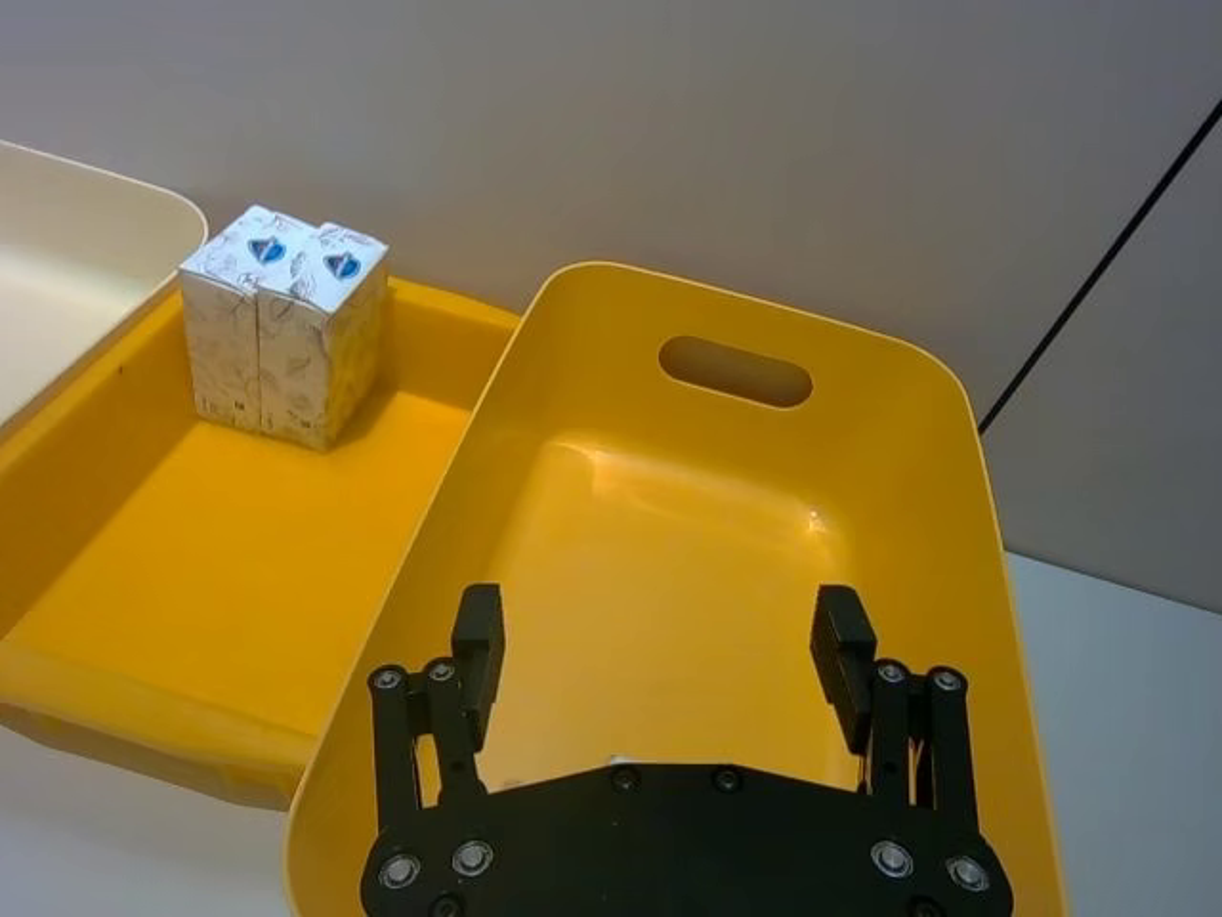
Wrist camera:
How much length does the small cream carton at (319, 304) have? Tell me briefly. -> Maybe 11.2 centimeters.
